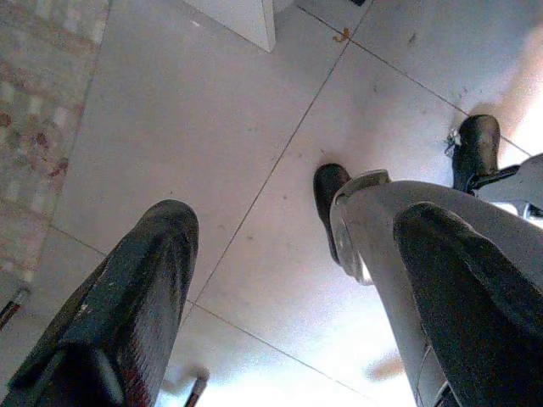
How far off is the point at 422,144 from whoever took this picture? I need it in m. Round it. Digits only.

0.60

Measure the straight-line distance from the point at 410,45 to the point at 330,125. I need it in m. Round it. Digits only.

0.18

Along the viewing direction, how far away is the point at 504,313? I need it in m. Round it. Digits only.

0.06

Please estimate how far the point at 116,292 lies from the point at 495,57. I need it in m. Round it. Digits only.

0.69

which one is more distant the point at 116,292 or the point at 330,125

point at 330,125

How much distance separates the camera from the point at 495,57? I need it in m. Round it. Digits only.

0.57

